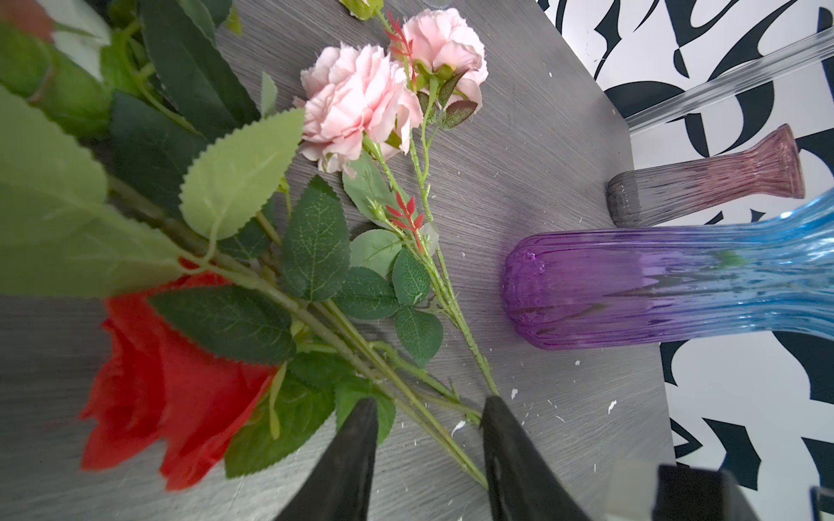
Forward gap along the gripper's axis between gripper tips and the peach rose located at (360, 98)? 10.1 cm
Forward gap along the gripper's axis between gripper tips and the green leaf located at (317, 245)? 6.2 cm
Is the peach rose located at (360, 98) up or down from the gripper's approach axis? up
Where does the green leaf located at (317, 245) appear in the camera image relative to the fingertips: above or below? above
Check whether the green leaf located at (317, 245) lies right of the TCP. no
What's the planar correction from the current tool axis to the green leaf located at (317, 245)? 5.0 cm to the left, then 2.9 cm up
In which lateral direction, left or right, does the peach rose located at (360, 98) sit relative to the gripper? left
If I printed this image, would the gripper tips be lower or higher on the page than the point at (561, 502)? higher
